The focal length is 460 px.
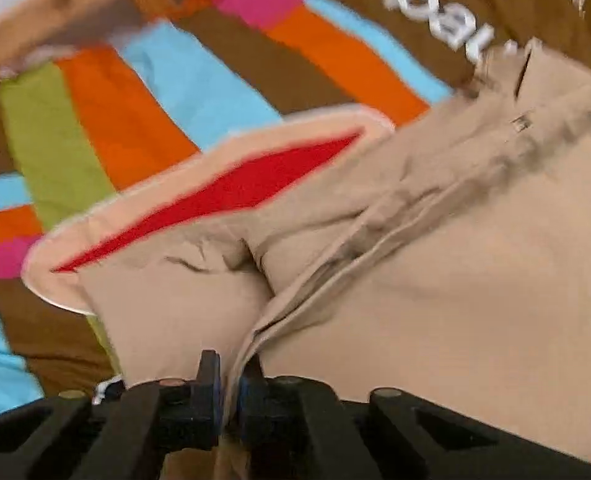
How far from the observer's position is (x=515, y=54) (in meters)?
0.401

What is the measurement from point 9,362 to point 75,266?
9.6 centimetres

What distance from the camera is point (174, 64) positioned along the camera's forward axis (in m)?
0.486

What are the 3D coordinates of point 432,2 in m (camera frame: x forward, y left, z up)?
(0.479, -0.172, 0.279)

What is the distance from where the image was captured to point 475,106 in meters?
0.332

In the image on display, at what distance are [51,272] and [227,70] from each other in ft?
0.936

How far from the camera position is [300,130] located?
419mm

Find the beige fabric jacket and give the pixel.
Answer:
[438, 267]

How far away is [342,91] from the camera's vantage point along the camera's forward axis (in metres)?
0.441

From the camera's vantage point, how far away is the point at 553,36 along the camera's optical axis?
0.417 metres

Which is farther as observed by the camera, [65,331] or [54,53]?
[54,53]

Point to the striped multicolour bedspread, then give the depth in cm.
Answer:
(121, 119), 44.4 cm

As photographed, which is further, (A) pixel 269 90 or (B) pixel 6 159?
(A) pixel 269 90

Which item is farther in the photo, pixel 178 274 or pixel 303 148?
pixel 303 148

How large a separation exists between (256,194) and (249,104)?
0.120 m

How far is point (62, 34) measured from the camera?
19.22 inches

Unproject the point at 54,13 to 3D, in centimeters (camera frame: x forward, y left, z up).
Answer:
(46.8, 29.0, 28.9)

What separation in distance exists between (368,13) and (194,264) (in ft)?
1.163

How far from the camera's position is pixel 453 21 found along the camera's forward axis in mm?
466
